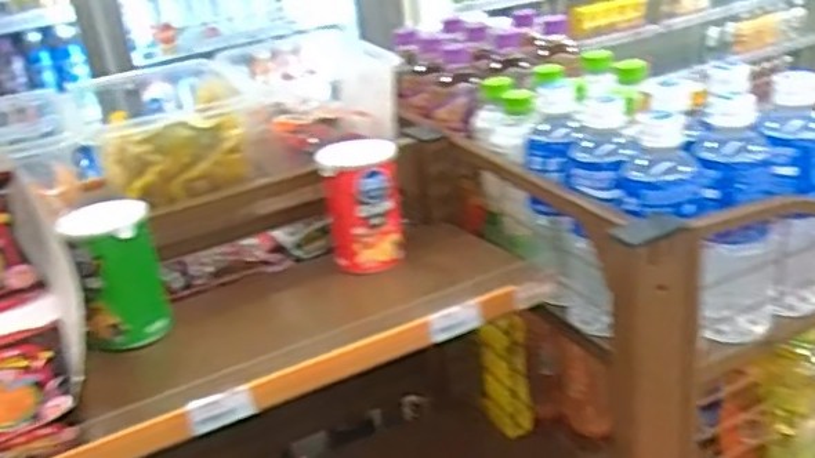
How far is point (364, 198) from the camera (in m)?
0.78
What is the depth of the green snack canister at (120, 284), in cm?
73.0
